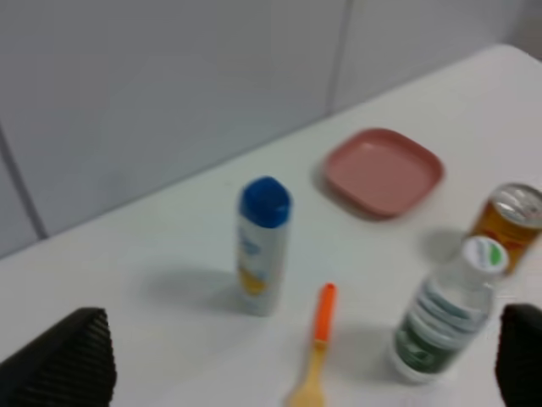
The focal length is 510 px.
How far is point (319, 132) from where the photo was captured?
2.289 ft

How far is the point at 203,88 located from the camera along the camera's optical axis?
21.46 inches

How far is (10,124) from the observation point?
43.6 cm

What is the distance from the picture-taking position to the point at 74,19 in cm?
41.2

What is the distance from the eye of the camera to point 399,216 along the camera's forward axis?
0.601 m

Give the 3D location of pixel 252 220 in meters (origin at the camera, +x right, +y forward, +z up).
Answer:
(-0.017, 0.383, -0.010)

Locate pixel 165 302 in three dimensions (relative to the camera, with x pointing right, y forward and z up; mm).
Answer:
(-104, 488, -91)

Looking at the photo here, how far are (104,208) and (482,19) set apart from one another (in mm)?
647

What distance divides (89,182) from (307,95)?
0.294 metres

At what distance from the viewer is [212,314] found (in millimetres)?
483

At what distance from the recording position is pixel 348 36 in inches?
25.15

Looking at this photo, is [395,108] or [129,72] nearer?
[129,72]

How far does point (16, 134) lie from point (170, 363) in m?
0.237

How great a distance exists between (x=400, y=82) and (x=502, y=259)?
1.565 feet

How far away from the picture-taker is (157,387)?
42.9cm

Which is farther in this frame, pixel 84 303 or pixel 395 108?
pixel 395 108

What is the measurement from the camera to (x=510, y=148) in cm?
70.7

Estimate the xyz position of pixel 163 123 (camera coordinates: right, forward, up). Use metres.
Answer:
(-0.117, 0.540, 0.087)

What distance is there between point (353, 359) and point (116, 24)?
358 millimetres

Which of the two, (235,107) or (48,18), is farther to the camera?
(235,107)

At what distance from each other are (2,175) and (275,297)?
26.7cm
